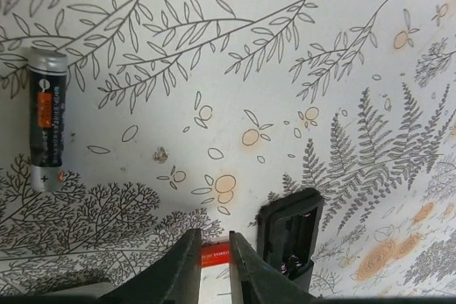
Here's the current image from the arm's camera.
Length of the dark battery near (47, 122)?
42 millimeters.

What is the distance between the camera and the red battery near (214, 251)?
172 millimeters.

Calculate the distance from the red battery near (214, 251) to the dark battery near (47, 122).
100 millimeters.

